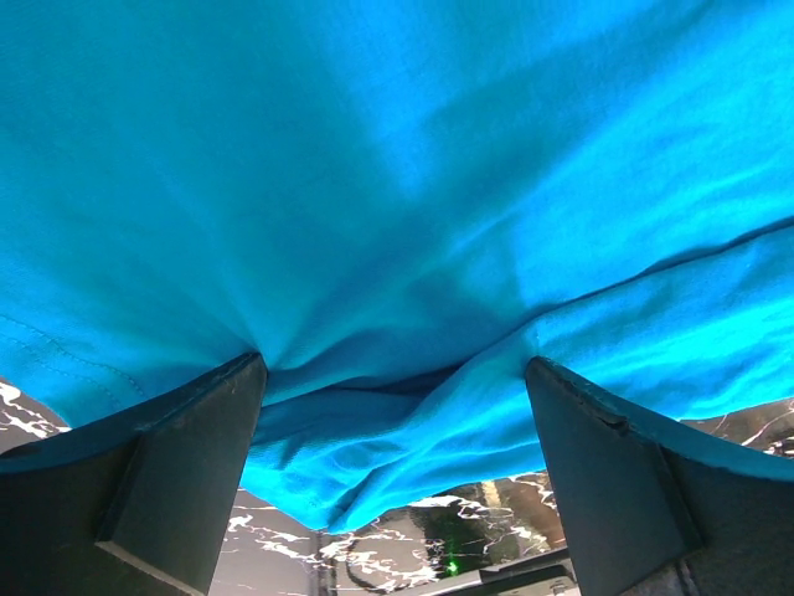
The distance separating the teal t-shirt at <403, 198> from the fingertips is 5.9 centimetres.
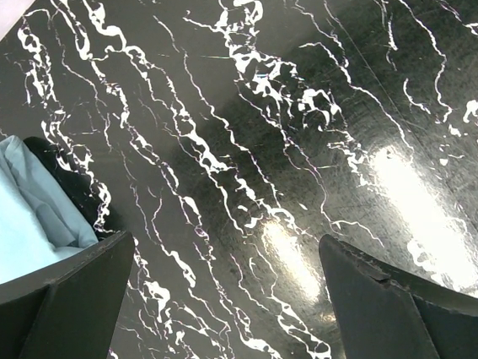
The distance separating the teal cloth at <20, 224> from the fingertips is 35.4 centimetres.
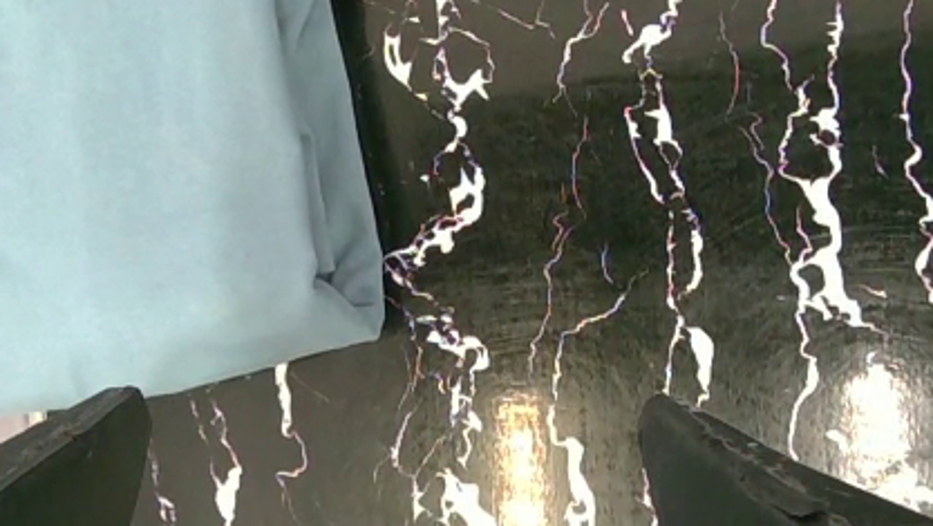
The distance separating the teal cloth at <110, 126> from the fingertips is 29.0 centimetres.
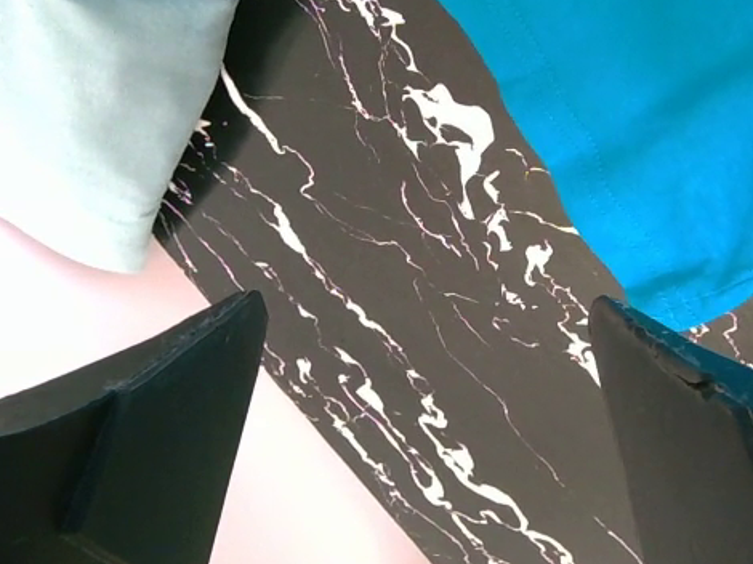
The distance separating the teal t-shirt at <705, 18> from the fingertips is 11.7 centimetres.
